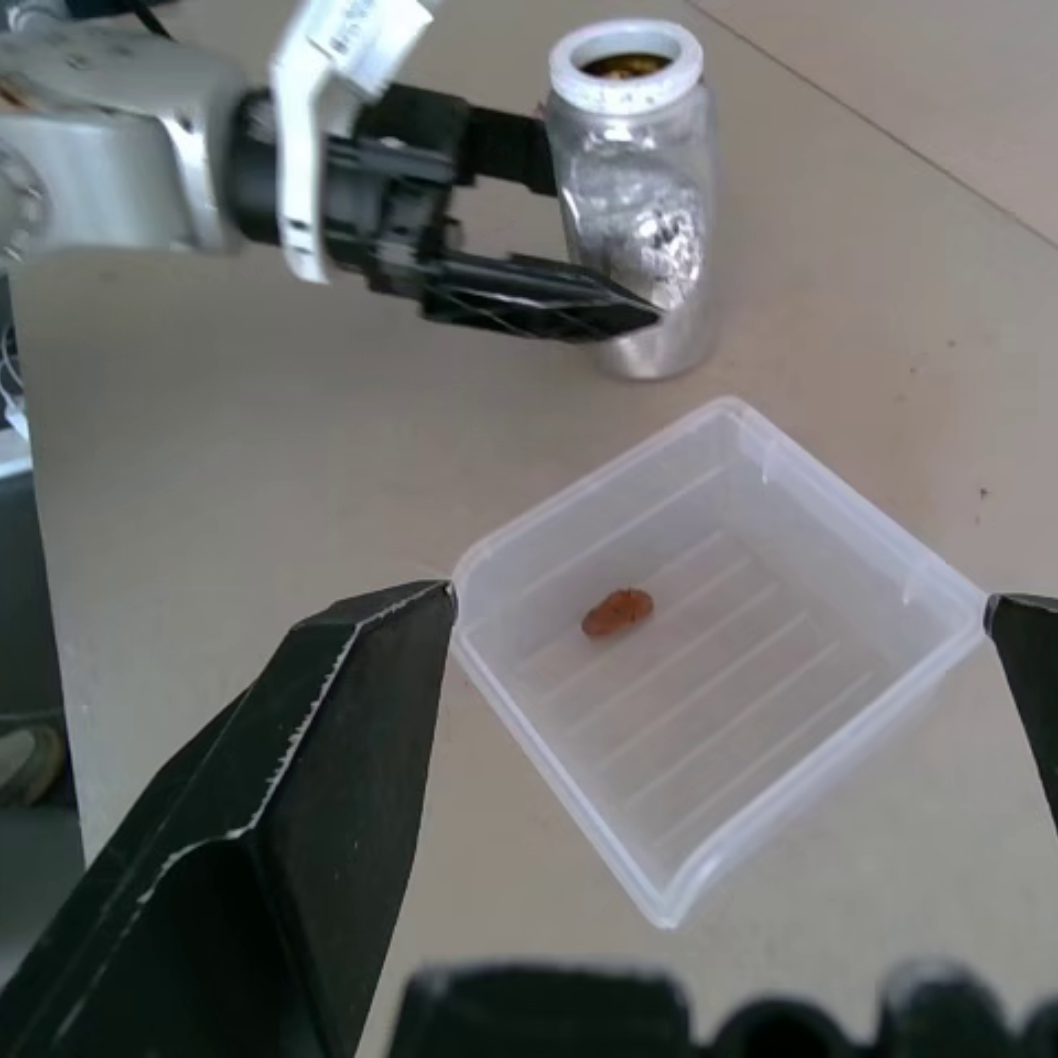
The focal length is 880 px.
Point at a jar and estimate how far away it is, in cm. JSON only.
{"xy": [631, 120], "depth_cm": 25.9}
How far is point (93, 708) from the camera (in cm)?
26.5
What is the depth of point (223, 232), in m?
0.265
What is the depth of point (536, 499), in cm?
30.5
